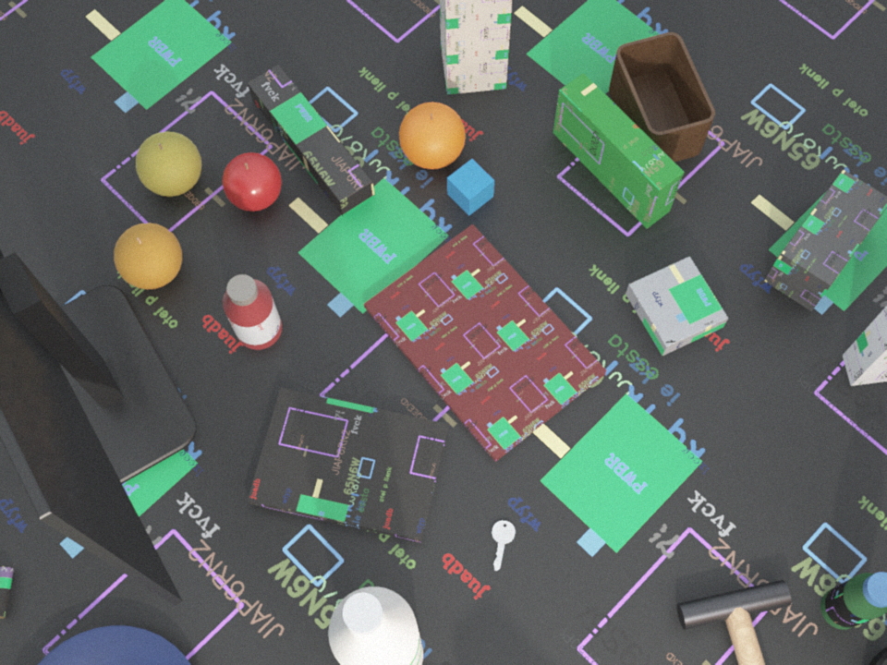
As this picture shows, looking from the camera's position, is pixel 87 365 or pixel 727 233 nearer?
pixel 87 365

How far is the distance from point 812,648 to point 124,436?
748 mm

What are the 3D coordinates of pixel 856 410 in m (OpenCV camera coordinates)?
(0.448, 0.085, 1.244)

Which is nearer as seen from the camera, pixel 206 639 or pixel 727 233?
pixel 206 639

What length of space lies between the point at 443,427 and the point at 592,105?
1.300ft

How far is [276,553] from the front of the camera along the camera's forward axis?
3.916ft

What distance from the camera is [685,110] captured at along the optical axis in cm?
137.9

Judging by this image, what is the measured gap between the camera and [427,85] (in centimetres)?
140.3

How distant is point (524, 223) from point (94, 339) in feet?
1.653

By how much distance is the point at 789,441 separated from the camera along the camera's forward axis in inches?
48.49

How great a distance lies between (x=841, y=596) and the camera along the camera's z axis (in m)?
1.104

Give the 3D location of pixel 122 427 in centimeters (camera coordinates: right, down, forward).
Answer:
(-34.6, 10.2, 123.6)

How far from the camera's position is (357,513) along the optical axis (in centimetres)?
119.3

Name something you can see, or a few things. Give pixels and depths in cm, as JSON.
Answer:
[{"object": "bin", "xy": [662, 94], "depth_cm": 139.1}, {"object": "monitor", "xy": [114, 405], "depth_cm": 124.5}]

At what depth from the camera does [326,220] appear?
133.7cm

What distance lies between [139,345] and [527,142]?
510 millimetres

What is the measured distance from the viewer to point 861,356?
3.982 ft
